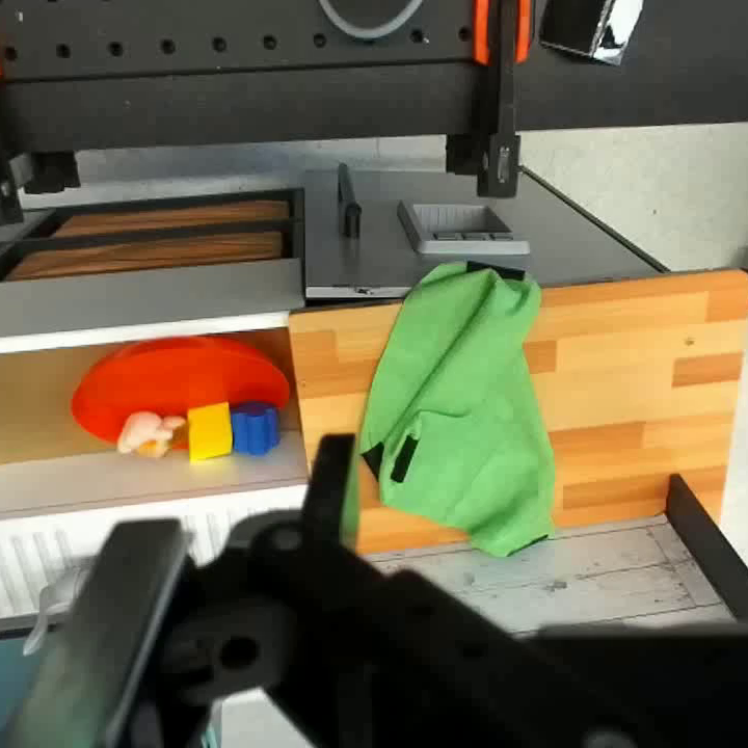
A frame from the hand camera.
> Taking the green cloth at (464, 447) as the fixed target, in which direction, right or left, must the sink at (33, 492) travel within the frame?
right
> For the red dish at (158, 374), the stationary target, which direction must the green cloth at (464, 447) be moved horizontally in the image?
left
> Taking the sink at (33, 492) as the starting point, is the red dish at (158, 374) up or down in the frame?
up
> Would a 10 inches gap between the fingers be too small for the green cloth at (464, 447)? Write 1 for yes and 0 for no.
0
